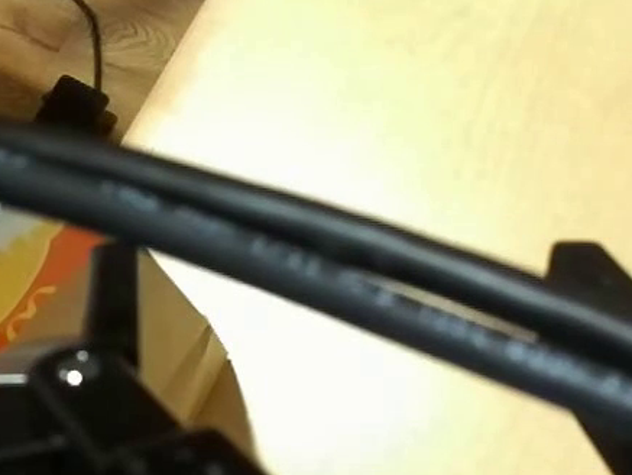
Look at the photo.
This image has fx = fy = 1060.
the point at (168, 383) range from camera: 487 mm.
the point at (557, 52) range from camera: 655 mm.
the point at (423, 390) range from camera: 607 mm.
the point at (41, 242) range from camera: 267 mm.
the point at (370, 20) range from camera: 663 mm.
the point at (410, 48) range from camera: 658 mm.
